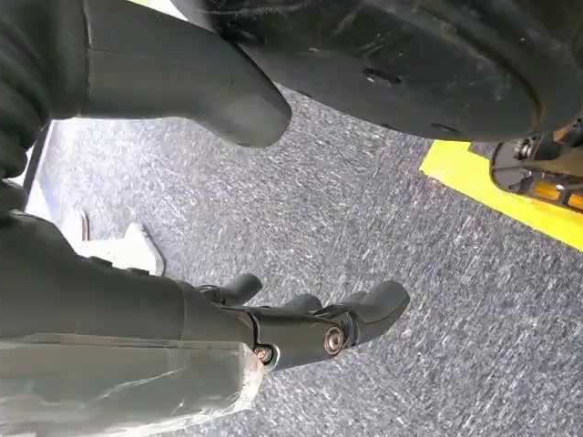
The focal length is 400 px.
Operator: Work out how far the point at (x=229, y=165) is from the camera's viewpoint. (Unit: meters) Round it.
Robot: 1.34 m
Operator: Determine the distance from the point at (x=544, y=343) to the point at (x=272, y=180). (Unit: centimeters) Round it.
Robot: 77 cm
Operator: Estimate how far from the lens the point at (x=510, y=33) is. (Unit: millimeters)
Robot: 67 mm
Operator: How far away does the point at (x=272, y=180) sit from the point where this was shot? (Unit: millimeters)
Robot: 1127 mm
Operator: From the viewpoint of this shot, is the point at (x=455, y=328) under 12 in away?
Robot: no
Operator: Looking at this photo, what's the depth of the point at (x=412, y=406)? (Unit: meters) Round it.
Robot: 0.68 m
